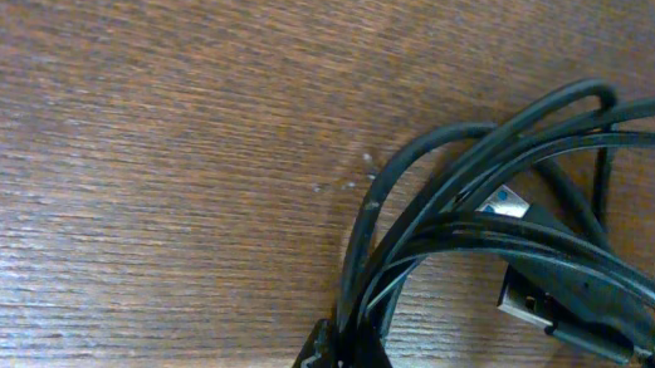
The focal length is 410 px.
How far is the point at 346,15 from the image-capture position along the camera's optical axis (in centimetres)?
9.3

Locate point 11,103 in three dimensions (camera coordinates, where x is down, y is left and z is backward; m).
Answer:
(-0.016, 0.063, -0.086)

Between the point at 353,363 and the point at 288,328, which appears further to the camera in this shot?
the point at 288,328

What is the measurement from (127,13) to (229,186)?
41mm

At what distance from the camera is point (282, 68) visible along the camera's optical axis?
0.092m

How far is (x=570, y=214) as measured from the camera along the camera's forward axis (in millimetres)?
103

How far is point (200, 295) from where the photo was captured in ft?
0.309

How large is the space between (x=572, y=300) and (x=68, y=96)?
12.4cm

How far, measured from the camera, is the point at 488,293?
104mm

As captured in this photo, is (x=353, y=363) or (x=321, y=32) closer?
(x=353, y=363)

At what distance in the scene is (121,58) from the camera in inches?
3.46

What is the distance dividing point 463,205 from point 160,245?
71 millimetres

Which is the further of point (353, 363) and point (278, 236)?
point (278, 236)

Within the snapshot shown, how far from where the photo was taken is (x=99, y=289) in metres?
0.091

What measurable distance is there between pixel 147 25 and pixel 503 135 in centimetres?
8.3

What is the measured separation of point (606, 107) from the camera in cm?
10.1

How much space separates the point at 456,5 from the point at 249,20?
48 mm

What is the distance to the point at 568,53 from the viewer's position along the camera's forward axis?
0.332 feet

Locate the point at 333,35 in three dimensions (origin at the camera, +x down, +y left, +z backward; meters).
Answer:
(-0.033, -0.002, -0.093)

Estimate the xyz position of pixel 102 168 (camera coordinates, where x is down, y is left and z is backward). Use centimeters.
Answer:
(-0.3, 4.8, -8.9)

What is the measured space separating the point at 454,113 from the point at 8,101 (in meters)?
0.096
